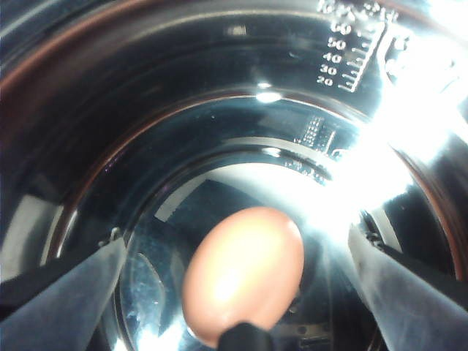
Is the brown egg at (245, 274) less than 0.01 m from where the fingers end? no
